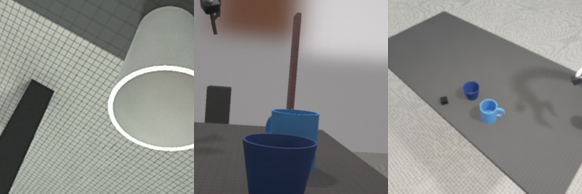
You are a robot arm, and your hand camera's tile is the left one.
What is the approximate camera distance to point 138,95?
11.23 inches

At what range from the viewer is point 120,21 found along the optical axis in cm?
32.3

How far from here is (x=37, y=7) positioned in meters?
0.33

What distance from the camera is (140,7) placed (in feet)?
1.02
